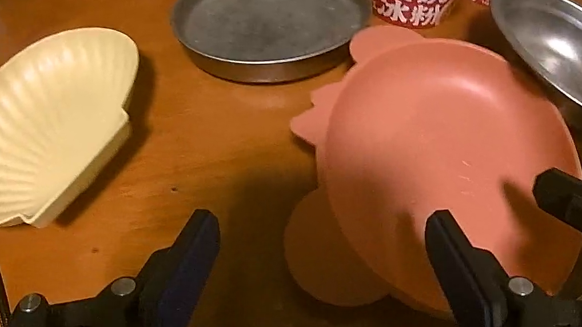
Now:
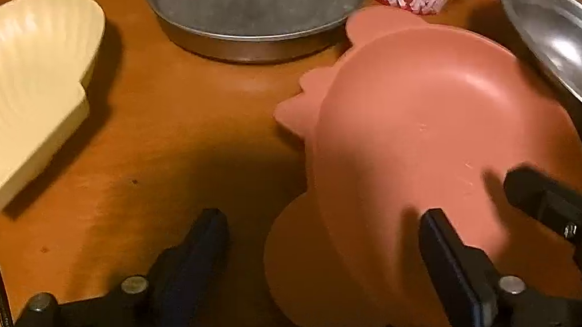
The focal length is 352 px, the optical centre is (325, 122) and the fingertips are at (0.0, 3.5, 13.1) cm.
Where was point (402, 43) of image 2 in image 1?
[401, 58]
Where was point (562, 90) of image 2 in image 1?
[551, 89]
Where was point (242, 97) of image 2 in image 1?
[264, 113]
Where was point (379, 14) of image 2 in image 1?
[379, 32]
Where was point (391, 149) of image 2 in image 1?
[396, 155]
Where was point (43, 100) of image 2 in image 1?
[86, 123]
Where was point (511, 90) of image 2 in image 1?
[505, 93]
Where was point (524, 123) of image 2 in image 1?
[518, 124]
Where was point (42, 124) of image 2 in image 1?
[89, 144]
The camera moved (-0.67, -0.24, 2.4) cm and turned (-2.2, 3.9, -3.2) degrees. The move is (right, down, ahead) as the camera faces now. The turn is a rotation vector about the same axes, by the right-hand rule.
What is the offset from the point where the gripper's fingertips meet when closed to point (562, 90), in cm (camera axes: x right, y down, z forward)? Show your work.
Same point in image 1: (551, 89)
Lens distortion: too large to triangulate
Estimated depth: about 15.0 cm
Right of the camera: about 12.1 cm
Down from the camera: about -1.7 cm
Offset = (right, down, depth) - fingertips = (12.1, -1.7, 15.0) - (0.0, 3.5, 13.1) = (12.1, -5.2, 1.9) cm
Between the fingers? no
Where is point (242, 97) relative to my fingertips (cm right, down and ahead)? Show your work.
Same point in image 1: (264, 113)
Lens distortion: small
With the camera's turn undone = (264, 113) rotated by (2.2, -3.9, 3.2) degrees = (240, 95)
Shift in x = 240 - 242 = -2 px, too small to triangulate
Estimated depth: about 16.3 cm
Right of the camera = (x - centre x) * depth / focal length = (242 - 325) * 16.3 / 352 = -3.8 cm
Down from the camera = (y - centre y) * depth / focal length = (97 - 122) * 16.3 / 352 = -1.2 cm
Offset = (right, down, depth) - fingertips = (-3.8, -1.2, 16.3) - (0.0, 3.5, 13.1) = (-3.8, -4.7, 3.2) cm
Between the fingers? no
